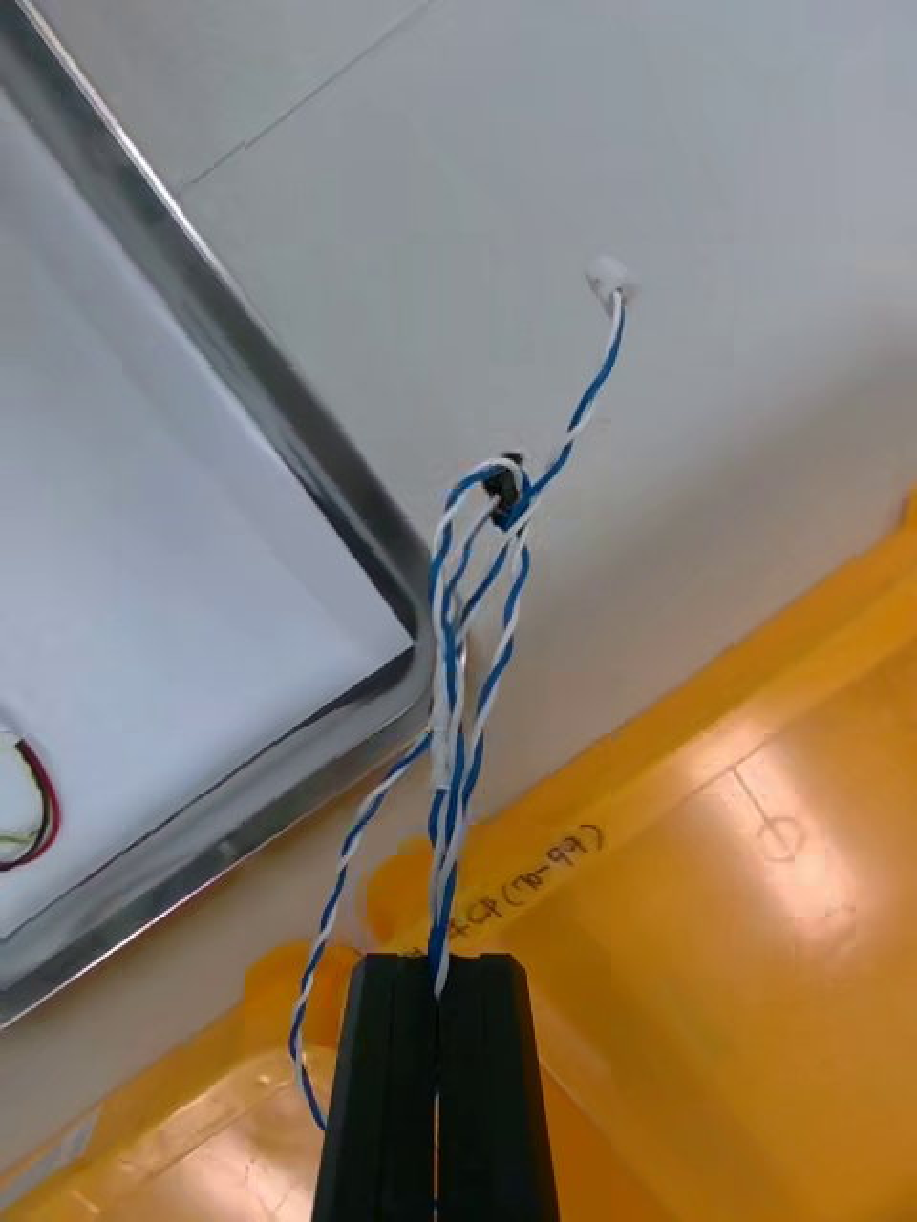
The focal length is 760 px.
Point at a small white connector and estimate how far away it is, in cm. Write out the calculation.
Location: (602, 277)
Edges: (593, 292), (627, 270)
Apparent size = sqrt((627 - 593)**2 + (292 - 270)**2) = 40 px
True size ~ 1.3 cm
Depth = focal length * true size / apparent size = 760 * 1.3 / 40 = 24.7 cm
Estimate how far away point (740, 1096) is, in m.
0.320
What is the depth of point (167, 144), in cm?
23.5
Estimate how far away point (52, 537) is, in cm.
25.4
